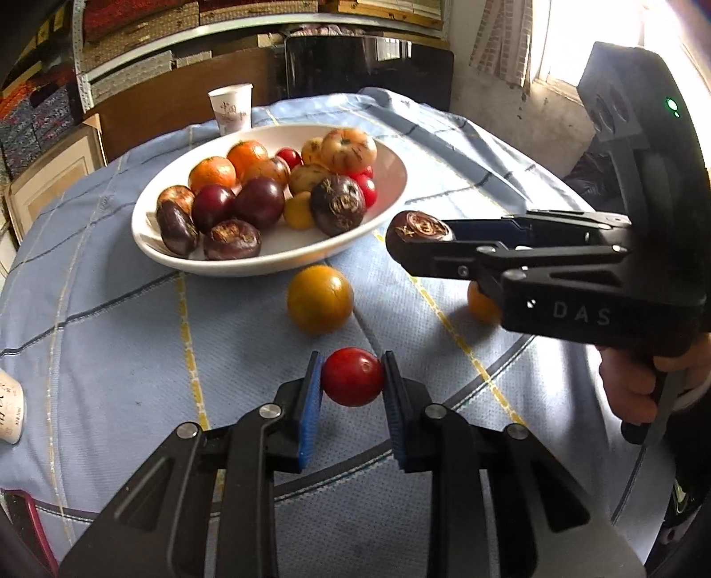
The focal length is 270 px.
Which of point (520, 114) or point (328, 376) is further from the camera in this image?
point (520, 114)

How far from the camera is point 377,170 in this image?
255 mm

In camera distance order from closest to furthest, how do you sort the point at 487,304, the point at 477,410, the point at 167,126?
the point at 477,410
the point at 487,304
the point at 167,126

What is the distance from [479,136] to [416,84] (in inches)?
45.07

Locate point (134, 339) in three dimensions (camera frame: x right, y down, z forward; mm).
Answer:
(-152, 32, 146)

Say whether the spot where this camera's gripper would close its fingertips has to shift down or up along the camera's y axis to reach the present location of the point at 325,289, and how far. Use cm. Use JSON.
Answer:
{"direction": "up", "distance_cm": 3.7}

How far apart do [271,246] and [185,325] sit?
83mm

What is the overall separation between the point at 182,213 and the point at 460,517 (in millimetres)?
212

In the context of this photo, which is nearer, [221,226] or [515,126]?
[221,226]

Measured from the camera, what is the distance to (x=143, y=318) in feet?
0.515

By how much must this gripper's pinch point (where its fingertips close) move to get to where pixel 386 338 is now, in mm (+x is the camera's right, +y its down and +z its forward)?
(21, -8, 31)

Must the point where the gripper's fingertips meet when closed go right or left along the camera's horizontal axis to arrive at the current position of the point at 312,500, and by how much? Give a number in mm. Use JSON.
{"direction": "left", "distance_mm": 19}

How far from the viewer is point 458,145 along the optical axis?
36.9cm

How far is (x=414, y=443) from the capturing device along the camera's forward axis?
69mm

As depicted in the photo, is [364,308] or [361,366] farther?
[364,308]

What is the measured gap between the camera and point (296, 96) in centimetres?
96.7

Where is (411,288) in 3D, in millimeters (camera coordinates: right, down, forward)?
(42, -4, 188)

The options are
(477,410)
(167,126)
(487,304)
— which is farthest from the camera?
(167,126)

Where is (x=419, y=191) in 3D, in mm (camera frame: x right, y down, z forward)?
(72, -107, 269)

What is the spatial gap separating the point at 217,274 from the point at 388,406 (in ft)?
0.400

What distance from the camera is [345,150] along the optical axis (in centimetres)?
19.1

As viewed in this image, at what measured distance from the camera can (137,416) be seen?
0.115 metres

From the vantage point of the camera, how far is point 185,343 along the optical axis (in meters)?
0.149

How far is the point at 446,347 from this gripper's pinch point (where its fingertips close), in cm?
6.6

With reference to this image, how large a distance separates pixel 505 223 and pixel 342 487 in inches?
6.57

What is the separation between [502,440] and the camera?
2.54 inches

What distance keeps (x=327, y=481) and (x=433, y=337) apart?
0.344ft
